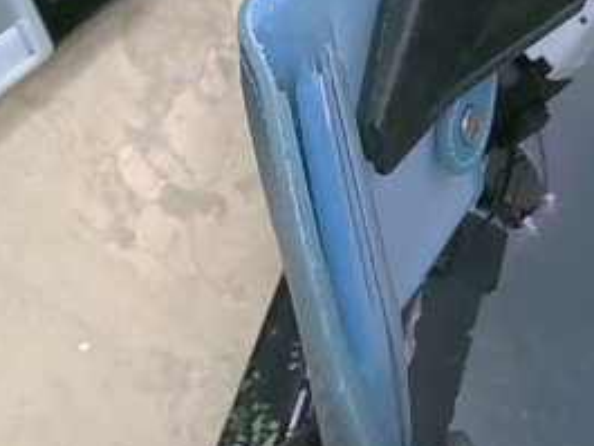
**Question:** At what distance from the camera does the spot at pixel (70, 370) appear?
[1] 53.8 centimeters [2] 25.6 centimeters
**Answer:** [1] 53.8 centimeters

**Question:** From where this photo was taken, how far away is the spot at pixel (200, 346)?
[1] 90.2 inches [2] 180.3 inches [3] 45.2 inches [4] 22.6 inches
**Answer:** [4] 22.6 inches

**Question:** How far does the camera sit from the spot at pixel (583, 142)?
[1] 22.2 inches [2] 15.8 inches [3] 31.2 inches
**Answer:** [3] 31.2 inches

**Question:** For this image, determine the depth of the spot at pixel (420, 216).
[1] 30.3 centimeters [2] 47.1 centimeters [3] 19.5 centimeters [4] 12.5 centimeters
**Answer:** [3] 19.5 centimeters

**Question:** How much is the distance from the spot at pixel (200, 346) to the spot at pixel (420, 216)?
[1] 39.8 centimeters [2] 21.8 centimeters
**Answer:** [1] 39.8 centimeters

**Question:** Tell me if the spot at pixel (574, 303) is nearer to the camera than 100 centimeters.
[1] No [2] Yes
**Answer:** [2] Yes

